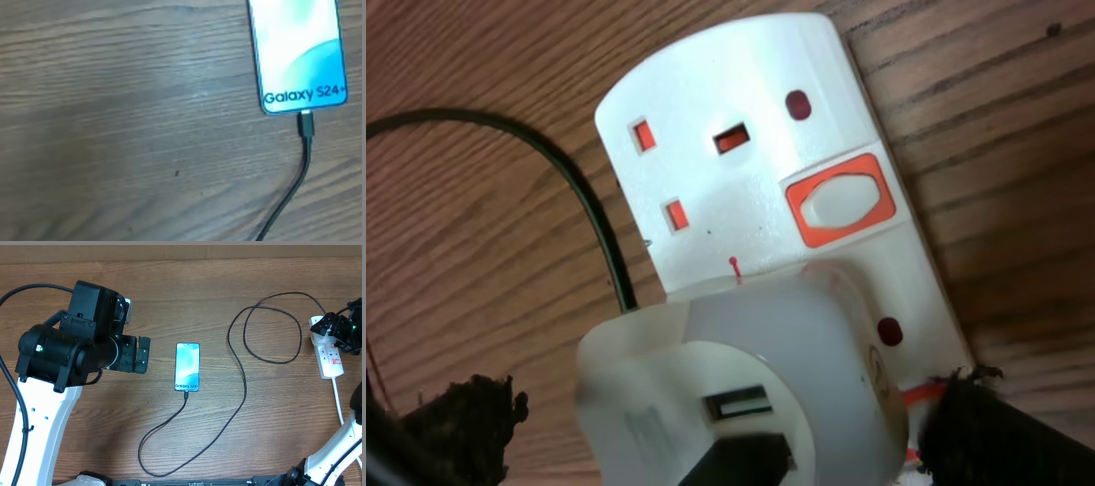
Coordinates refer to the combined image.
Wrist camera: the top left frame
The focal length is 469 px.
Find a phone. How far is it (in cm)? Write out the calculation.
Pixel: (293, 16)
Opposite edges: (251, 23), (337, 12)
Apparent size = sqrt((337 - 251)^2 + (23 - 12)^2) = 87 px
Physical size ≈ 7.6 cm
Distance from the camera = focal length * physical size / apparent size = 469 * 7.6 / 87 = 41.0 cm
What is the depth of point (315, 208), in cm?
40.7
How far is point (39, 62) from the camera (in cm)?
39.0
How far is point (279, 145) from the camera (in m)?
0.404
